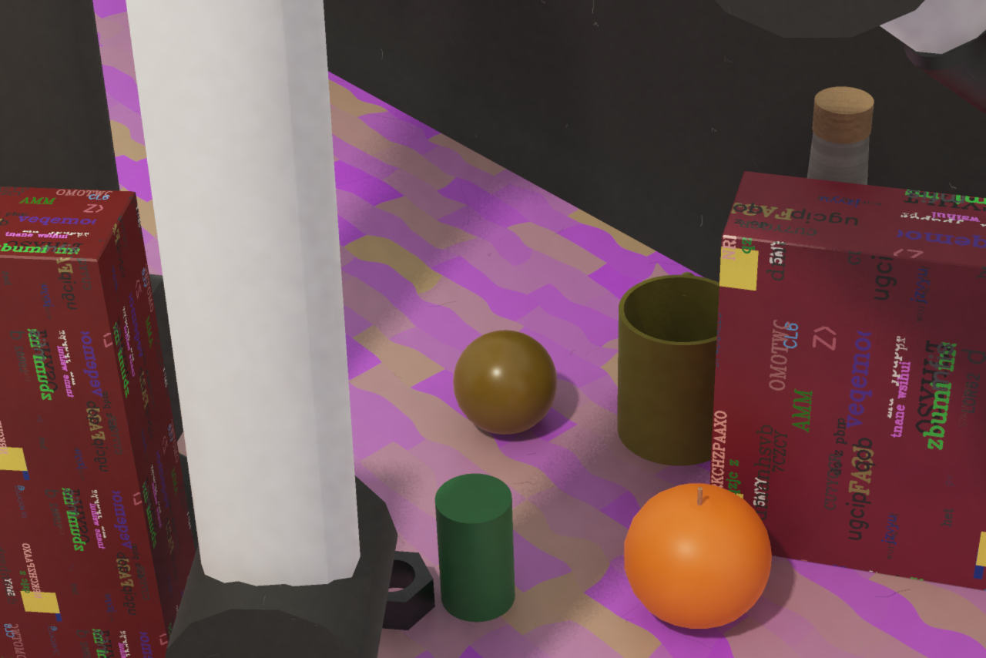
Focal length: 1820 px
Going straight from point 255,414 to the ball at pixel 504,382 covers 15 inches.
Seen from the camera, the mug at pixel 666,370 lies at a depth of 40 inches.
Straight-line distance, the mug at pixel 666,370 to the cylinder at pixel 475,547: 7 inches.
The cylinder at pixel 475,547 has a depth from the camera of 37 inches.
The ball at pixel 504,382 has a depth from the camera of 41 inches.
From the viewpoint of this photo, point 172,124 is 25 inches away.
